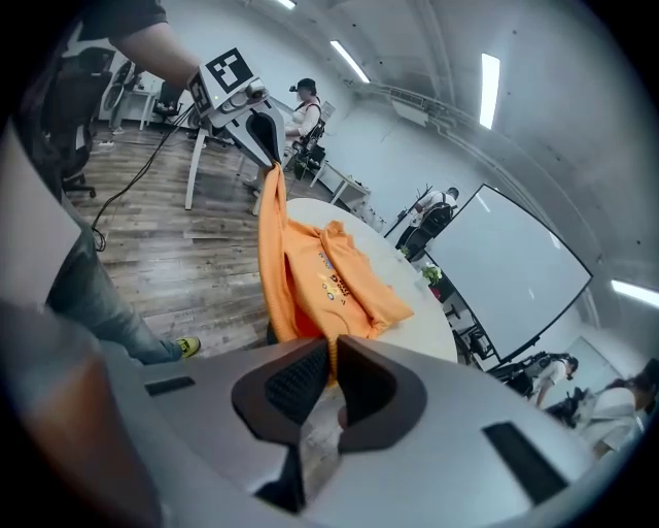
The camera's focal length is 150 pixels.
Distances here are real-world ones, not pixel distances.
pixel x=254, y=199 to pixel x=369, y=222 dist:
2.50 m
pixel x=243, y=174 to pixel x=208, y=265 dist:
1.98 m
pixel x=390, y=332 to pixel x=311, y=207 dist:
0.55 m
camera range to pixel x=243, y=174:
2.13 m
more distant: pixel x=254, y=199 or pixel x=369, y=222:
Pixel x=369, y=222
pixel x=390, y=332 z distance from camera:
0.37 m
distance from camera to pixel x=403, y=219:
3.17 m
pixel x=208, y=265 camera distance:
0.92 m
